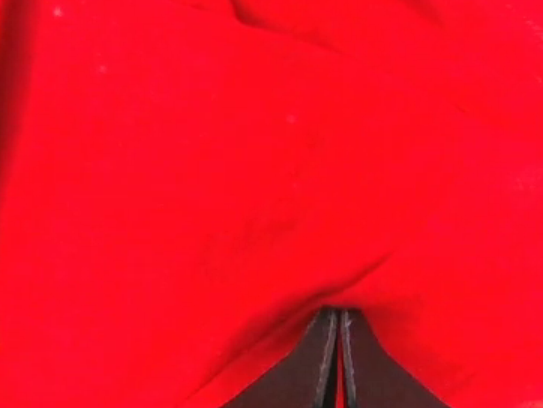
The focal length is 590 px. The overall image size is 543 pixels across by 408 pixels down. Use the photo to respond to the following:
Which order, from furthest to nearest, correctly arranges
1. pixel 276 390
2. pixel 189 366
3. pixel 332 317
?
pixel 189 366, pixel 332 317, pixel 276 390

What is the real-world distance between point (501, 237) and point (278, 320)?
58 millimetres

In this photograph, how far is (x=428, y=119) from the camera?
13.2cm

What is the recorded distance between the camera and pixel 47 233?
0.148m

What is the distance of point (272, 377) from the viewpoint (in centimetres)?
9.5

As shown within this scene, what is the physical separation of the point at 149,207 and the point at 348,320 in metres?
0.054

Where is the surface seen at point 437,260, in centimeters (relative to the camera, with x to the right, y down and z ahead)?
(3.9, 1.3, 13.4)

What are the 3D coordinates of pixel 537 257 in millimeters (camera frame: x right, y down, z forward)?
(62, 12, 131)

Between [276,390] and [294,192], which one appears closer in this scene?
[276,390]

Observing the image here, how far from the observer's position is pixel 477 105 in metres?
0.132

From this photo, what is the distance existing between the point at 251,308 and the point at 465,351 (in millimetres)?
55

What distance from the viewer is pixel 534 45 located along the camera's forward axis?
12.5 cm

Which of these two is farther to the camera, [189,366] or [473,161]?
[189,366]

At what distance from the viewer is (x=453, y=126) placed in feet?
0.431

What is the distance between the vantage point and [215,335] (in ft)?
0.489

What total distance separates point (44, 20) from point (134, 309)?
0.069m

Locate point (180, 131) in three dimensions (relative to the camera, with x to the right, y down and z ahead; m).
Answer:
(-0.020, -0.016, 0.138)

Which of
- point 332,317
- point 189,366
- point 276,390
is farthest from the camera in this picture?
point 189,366

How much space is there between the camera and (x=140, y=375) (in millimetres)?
155

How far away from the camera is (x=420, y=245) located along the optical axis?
0.441ft

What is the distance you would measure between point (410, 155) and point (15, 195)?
9.3cm

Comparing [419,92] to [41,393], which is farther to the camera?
[41,393]
